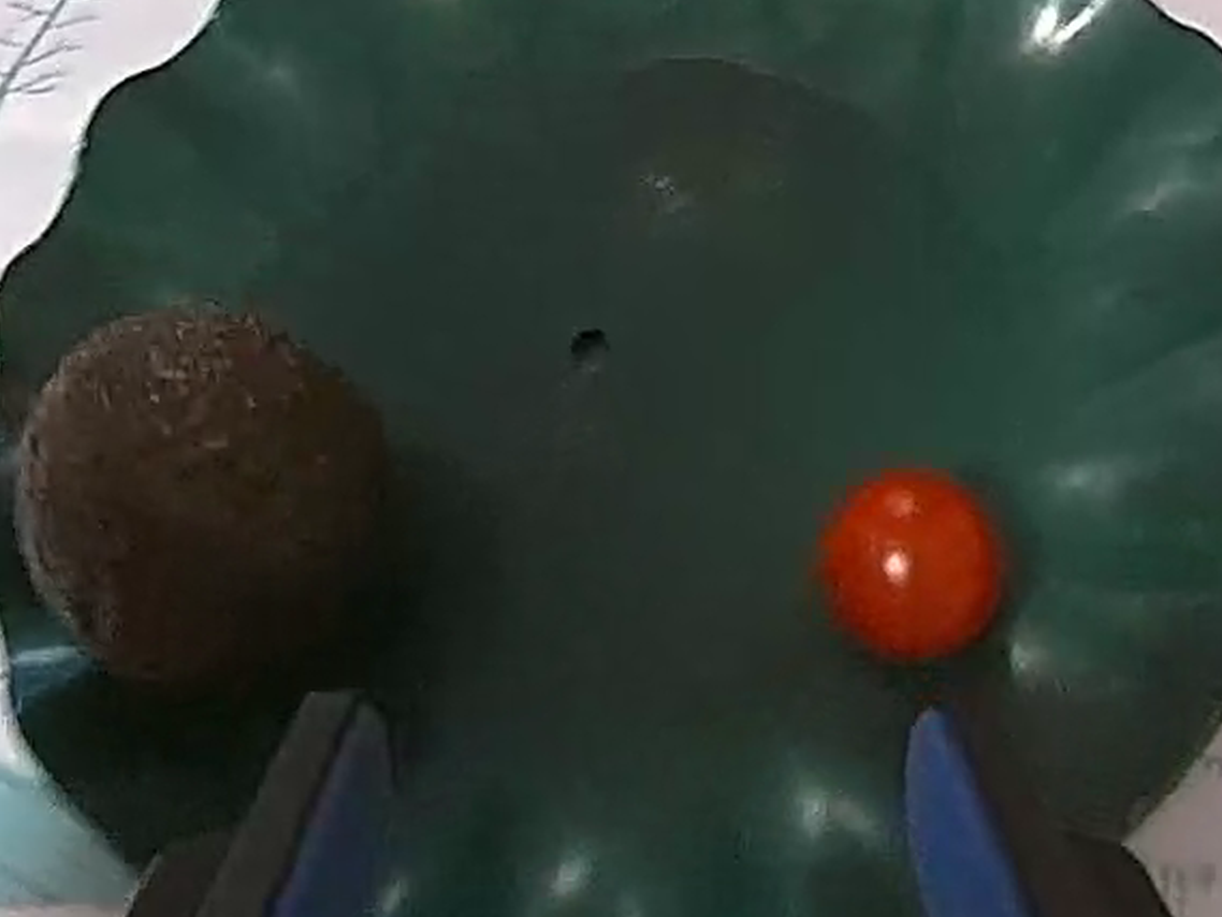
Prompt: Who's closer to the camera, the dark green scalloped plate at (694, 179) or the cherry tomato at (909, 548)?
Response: cherry tomato

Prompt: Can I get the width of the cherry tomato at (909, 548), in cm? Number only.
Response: 2.6

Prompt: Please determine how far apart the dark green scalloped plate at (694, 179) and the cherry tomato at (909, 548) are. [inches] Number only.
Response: 3.7

